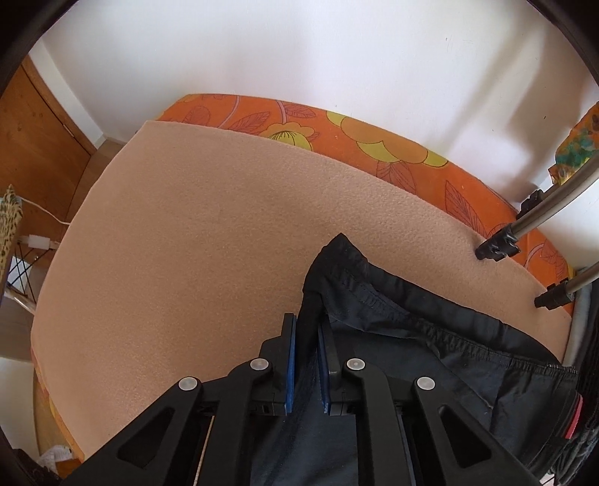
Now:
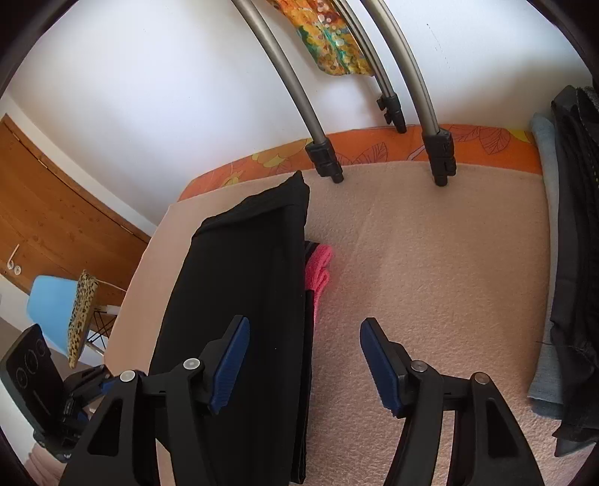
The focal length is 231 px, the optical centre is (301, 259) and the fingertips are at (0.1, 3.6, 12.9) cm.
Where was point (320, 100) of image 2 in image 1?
[485, 139]
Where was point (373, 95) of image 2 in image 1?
[526, 179]
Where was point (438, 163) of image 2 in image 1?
[550, 300]
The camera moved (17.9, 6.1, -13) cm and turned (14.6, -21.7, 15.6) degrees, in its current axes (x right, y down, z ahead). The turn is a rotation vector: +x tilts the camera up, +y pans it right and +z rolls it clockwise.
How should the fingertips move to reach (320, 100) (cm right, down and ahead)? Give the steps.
In image 1: (485, 139)
Lens distortion: too large to triangulate
Estimated depth ≈ 24.6 cm
Right of the camera ≈ 2.5 cm
Down from the camera ≈ -20.6 cm
From the fingertips = (right, down, depth) − fingertips = (2.5, -20.6, 24.6) − (0.1, 3.6, 12.9) = (2.4, -24.2, 11.7) cm
Between the fingers? no
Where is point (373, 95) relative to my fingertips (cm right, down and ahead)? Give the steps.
In image 1: (526, 179)
Lens distortion: too large to triangulate
Estimated depth ≈ 20.9 cm
Right of the camera ≈ 8.4 cm
Down from the camera ≈ -19.1 cm
From the fingertips = (right, down, depth) − fingertips = (8.4, -19.1, 20.9) − (0.1, 3.6, 12.9) = (8.3, -22.7, 8.0) cm
Between the fingers? no
